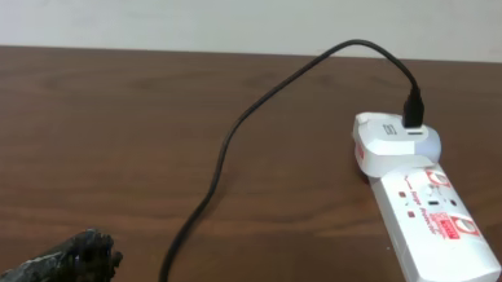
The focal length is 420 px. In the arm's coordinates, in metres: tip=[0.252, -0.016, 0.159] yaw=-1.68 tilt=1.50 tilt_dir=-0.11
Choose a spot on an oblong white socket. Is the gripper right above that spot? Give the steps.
Oblong white socket: pixel (436, 225)
Going straight down, the gripper lands: below the image
Offset right in the image ≈ 0.098 m
Offset up in the image ≈ 0.162 m
Image right, in the arm's axes = (cos(yaw), sin(yaw)) = (cos(-1.68), sin(-1.68)) = (-0.109, -0.994)
Image up, in the arm's axes = (-sin(yaw), cos(yaw)) = (0.994, -0.109)
Move = offset right × image right + offset up × image up = 0.098 × (-0.109, -0.994) + 0.162 × (0.994, -0.109) = (0.150, -0.115) m
Goal = tip + move = (0.252, -0.016) + (0.150, -0.115) = (0.402, -0.131) m
Distance to move = √(0.150² + (-0.115)²) = 0.189 m
Lined up (within 0.02 m)? 0.189 ≥ 0.02, so no
